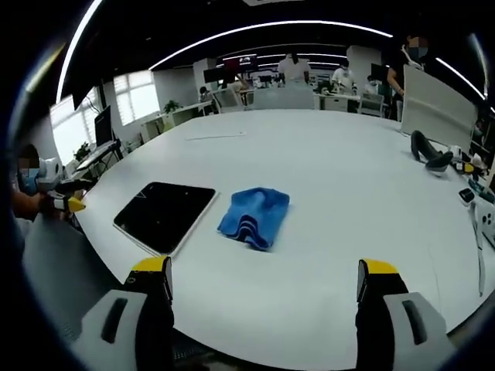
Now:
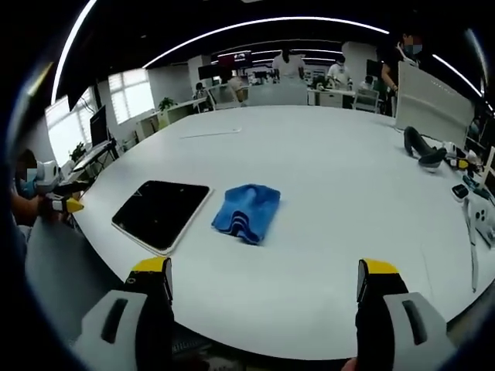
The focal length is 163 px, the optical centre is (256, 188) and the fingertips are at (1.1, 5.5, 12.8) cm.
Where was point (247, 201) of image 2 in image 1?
[256, 205]
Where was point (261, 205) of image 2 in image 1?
[269, 209]
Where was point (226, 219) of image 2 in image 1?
[233, 223]
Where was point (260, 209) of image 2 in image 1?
[269, 213]
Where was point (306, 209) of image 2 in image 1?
[315, 213]
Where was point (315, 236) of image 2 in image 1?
[324, 241]
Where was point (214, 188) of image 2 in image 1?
[220, 191]
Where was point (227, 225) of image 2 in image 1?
[233, 229]
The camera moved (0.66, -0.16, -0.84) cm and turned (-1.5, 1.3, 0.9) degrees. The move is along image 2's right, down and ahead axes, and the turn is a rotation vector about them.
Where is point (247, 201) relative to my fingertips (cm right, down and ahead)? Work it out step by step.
Same point in image 1: (256, 205)
Lens distortion: small
Corrected for the turn = (256, 205) rotated by (1.5, -1.3, -0.9) degrees = (253, 201)
Parallax in x = 253 - 247 = 6 px, too small to triangulate
Depth by eye ≈ 23.4 cm
Right of the camera = (x - centre x) × depth / focal length = (247 - 256) × 23.4 / 163 = -1.3 cm
Down from the camera = (y - centre y) × depth / focal length = (201 - 188) × 23.4 / 163 = 1.9 cm
From the fingertips = (right, down, depth) - fingertips = (-1.3, 1.9, 23.4) - (1.1, 5.5, 12.8) = (-2.4, -3.6, 10.6) cm
Between the fingers? no
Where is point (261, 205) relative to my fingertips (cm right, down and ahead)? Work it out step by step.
Same point in image 1: (269, 209)
Lens distortion: small
Corrected for the turn = (269, 209) rotated by (1.5, -1.3, -0.9) degrees = (266, 204)
Parallax in x = 266 - 261 = 5 px, too small to triangulate
Depth by eye ≈ 24.7 cm
Right of the camera = (x - centre x) × depth / focal length = (261 - 256) × 24.7 / 163 = 0.8 cm
Down from the camera = (y - centre y) × depth / focal length = (205 - 188) × 24.7 / 163 = 2.6 cm
From the fingertips = (right, down, depth) - fingertips = (0.8, 2.6, 24.7) - (1.1, 5.5, 12.8) = (-0.3, -2.9, 11.9) cm
Between the fingers? no
